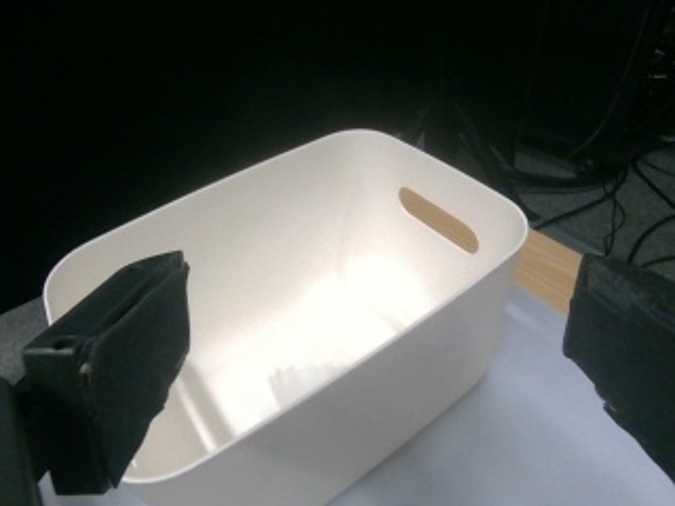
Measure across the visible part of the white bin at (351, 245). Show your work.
Real size ≈ 21.9 cm
Edge pixels: (242, 172), (376, 463)
Size in the image = sqrt((376 - 242)^2 + (463 - 172)^2) = 320 px
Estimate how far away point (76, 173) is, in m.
1.108
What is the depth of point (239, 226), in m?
0.354
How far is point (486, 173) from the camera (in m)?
1.499
